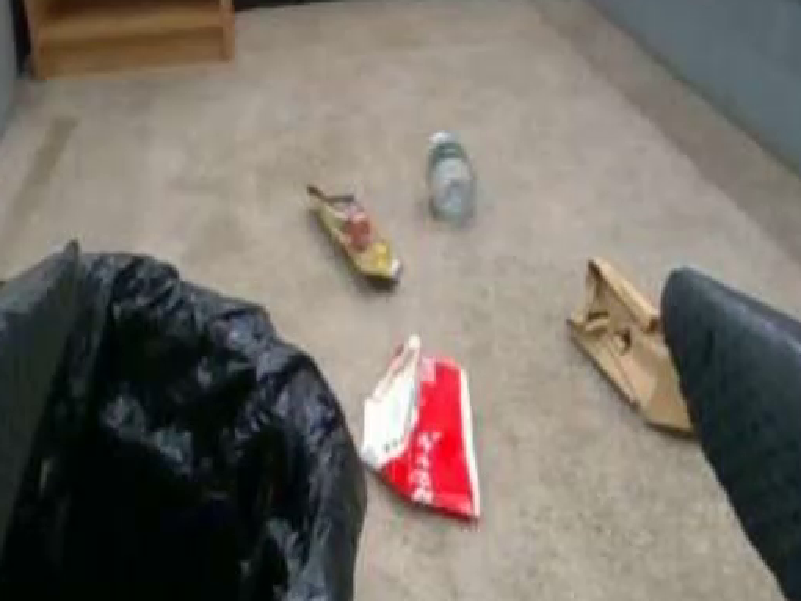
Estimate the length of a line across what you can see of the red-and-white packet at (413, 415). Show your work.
Real span ≈ 14.5 cm
Edges: (406, 341), (423, 505)
Span in the image = √((423 − 406)² + (505 − 341)²) = 165 px
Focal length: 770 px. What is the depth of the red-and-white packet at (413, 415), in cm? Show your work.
Distance from the camera = focal length × real span / span in the image = 770 × 14.5 / 165 = 67.7 cm
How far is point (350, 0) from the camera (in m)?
1.834
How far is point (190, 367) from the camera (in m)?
0.335
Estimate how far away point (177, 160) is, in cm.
120.6
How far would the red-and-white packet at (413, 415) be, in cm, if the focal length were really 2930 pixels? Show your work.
Distance from the camera = focal length × real span / span in the image = 2930 × 14.5 / 165 = 257.5 cm
